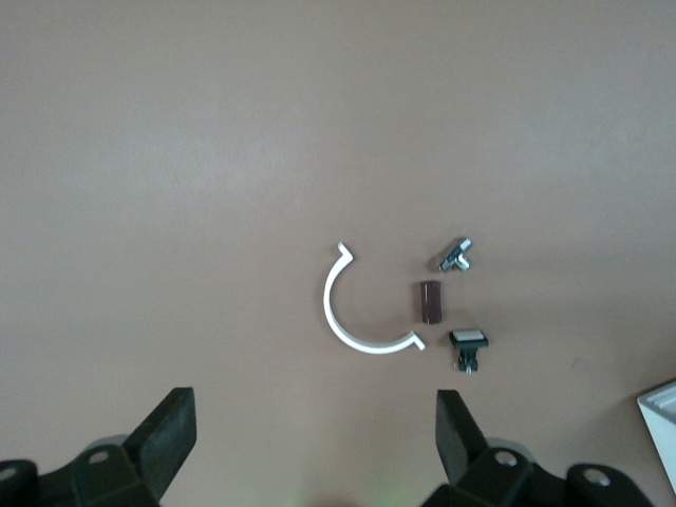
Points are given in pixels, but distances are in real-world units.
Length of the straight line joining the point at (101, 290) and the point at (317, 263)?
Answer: ~33.6 centimeters
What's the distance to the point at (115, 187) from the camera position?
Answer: ~60.5 centimeters
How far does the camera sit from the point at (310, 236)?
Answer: ~61.3 centimeters
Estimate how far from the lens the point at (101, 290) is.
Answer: ~62.6 centimeters
